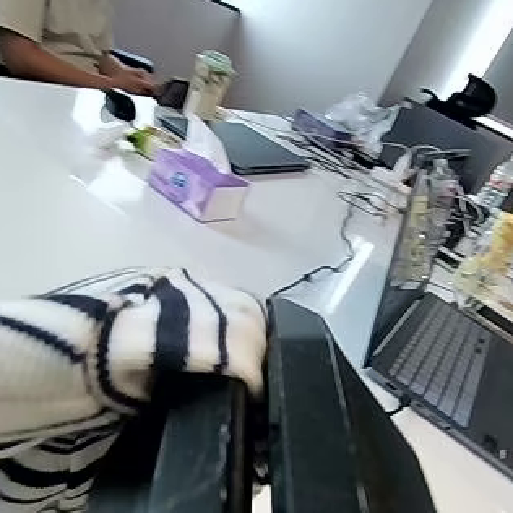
**Straight-line distance, the laptop at (460, 367) to the tissue box at (211, 195)?
[1] 286mm
[2] 432mm
[3] 652mm
[4] 985mm**
2

**Do you know how wide the tissue box at (211, 195) is?
[1] 81mm
[2] 54mm**
1

**Need the tissue box at (211, 195)'s length.
[1] 371mm
[2] 234mm
[3] 148mm**
3

**I want to know how far the laptop at (460, 367) is from the camera.
[1] 295mm
[2] 451mm
[3] 687mm**
3

